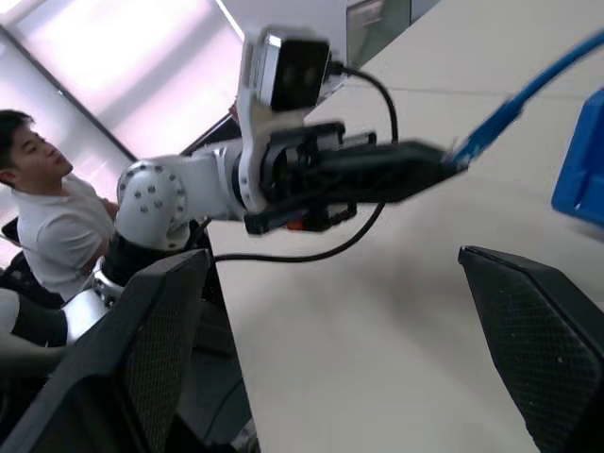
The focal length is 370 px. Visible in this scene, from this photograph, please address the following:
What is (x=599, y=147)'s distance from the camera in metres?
0.217

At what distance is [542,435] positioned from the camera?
0.068 meters

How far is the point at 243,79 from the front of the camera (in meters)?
0.209

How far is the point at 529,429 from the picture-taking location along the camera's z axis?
0.073 meters

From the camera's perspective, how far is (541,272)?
7.5 cm

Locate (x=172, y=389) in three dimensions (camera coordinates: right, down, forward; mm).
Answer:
(-24, 31, 70)

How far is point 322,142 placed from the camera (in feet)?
0.691

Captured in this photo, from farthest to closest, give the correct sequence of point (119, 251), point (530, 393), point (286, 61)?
point (119, 251) > point (286, 61) > point (530, 393)

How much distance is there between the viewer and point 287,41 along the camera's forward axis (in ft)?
0.624

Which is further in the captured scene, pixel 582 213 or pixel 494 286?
pixel 582 213

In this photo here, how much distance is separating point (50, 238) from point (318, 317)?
2.963 ft

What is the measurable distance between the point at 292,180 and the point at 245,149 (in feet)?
0.120

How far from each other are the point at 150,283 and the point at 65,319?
0.316 metres

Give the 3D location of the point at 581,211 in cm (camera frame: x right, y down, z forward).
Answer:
(17.1, -0.9, 22.1)

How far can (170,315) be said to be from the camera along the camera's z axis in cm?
7.3

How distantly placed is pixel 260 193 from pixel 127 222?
0.119 metres

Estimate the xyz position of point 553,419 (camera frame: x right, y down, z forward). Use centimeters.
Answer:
(4.5, 3.4, 6.5)

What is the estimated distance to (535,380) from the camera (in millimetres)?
70

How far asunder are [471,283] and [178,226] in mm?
238

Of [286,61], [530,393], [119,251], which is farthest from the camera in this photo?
[119,251]

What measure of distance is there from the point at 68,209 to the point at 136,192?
85.2 cm

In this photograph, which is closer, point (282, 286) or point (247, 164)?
point (247, 164)

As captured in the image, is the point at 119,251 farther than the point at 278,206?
Yes
